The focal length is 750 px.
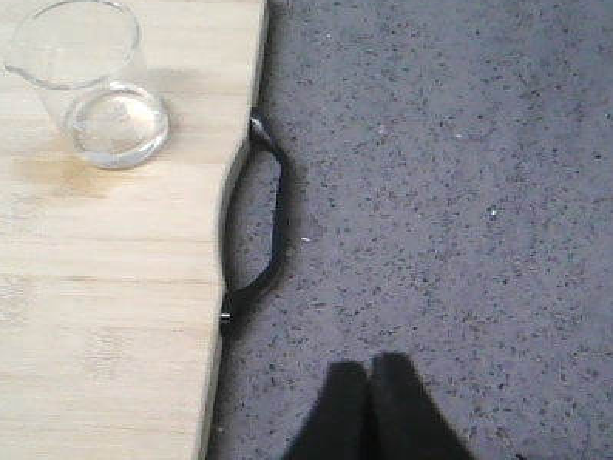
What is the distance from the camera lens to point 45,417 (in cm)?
29.2

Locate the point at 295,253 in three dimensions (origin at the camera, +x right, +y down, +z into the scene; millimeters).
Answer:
(-5, 11, 341)

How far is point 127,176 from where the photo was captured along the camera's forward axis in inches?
13.60

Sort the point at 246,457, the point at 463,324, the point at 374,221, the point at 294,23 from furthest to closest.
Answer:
the point at 294,23 → the point at 374,221 → the point at 463,324 → the point at 246,457

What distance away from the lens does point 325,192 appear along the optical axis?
35.6 cm

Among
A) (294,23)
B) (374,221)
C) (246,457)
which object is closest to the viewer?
(246,457)

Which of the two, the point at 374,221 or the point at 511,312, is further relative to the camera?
the point at 374,221

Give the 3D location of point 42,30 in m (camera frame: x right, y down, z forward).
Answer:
(-0.105, -0.080, 0.313)

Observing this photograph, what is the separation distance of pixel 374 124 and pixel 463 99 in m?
0.049

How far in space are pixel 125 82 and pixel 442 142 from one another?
0.149 m

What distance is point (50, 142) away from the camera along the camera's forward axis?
357 millimetres

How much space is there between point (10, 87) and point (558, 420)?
0.953ft

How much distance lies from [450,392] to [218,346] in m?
0.095

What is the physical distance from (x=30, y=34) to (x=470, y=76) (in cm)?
20.8

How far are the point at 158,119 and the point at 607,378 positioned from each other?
0.740 feet

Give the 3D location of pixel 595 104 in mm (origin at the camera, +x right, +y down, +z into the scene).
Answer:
(147, -64, 373)

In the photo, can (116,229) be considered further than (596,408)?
Yes

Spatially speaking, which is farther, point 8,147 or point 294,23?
point 294,23

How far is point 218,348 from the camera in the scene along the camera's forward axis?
0.308m

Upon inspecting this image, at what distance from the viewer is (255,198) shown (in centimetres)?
35.6

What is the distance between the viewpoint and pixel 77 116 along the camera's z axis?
1.044ft

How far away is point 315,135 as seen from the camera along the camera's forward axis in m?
0.373

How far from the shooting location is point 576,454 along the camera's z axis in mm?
290
